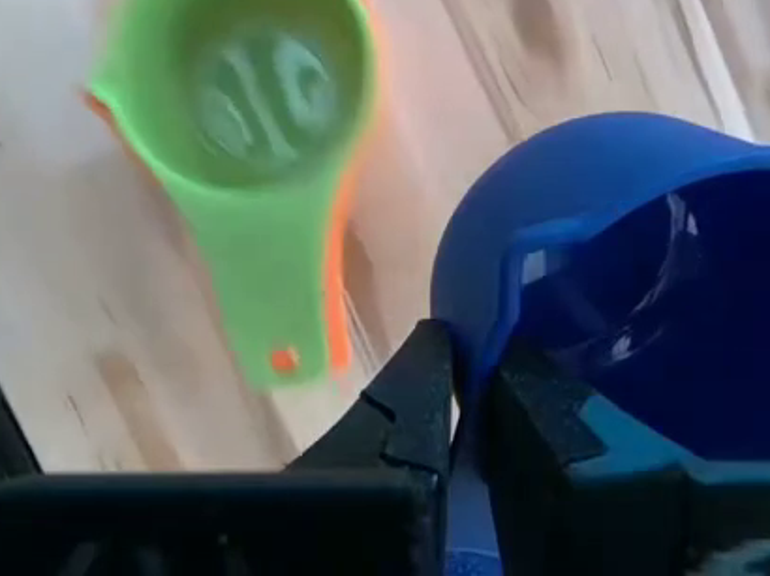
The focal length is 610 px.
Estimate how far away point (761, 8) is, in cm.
24.4
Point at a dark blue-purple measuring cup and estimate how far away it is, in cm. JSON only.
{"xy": [675, 314], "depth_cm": 13.9}
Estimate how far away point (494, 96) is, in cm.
24.0
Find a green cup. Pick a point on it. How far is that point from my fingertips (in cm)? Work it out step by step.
Where the fingertips would meet: pixel (463, 343), depth ≈ 10.9 cm
Green cup: pixel (245, 89), depth ≈ 22.2 cm
Forward = object depth - fingertip depth = 22.2 - 10.9 = 11.3 cm
Right of the fingertips ≈ -6.9 cm
Down from the fingertips ≈ -7.4 cm
Total distance = √(forward² + right² + down²) = √(11.3² + (-6.9)² + (-7.4)²) = 15.2 cm
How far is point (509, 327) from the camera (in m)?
0.09
